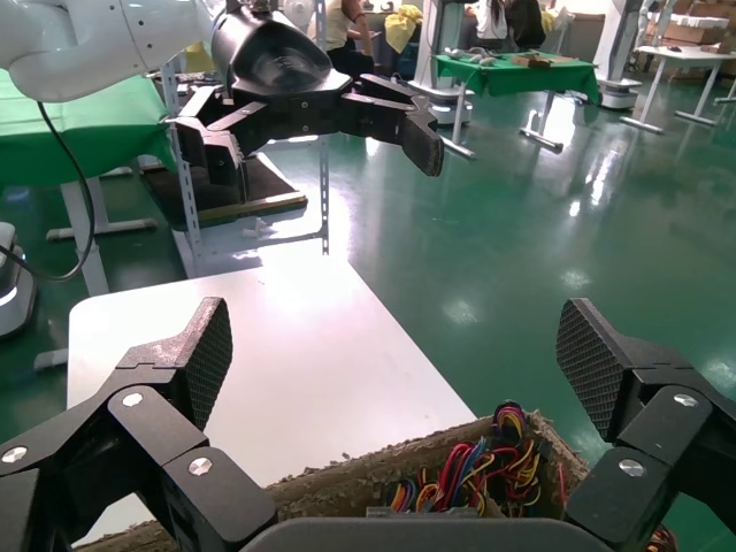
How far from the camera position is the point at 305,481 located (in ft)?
1.238

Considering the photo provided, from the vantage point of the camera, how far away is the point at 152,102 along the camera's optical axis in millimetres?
1432

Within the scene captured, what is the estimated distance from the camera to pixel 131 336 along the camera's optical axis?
0.892m

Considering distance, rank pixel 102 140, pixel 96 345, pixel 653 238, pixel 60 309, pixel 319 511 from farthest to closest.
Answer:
pixel 653 238
pixel 60 309
pixel 102 140
pixel 96 345
pixel 319 511

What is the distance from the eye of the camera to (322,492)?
38.1 centimetres

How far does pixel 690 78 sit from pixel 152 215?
21.932 ft

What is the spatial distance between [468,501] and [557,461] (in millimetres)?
86

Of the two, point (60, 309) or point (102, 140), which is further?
point (60, 309)

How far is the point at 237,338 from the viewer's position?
2.999ft

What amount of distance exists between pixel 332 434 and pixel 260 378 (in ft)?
0.555

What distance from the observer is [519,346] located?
6.517 ft

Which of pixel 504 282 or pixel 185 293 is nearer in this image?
pixel 185 293

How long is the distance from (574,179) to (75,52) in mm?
3511

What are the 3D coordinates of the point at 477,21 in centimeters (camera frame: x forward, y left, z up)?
(604.3, -131.4, 305.6)

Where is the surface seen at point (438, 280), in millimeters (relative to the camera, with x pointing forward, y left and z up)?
(2396, -335, -20)

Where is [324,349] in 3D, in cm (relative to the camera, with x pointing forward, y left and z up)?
(89.7, 7.8, -13.1)

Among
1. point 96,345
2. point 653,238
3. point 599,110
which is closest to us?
point 96,345

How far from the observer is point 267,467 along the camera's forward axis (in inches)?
26.75

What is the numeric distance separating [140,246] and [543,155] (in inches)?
117.63

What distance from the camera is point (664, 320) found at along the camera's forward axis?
217.6 centimetres

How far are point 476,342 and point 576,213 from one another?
1.481 metres

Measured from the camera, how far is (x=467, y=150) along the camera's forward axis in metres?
3.918

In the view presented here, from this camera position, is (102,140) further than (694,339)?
No
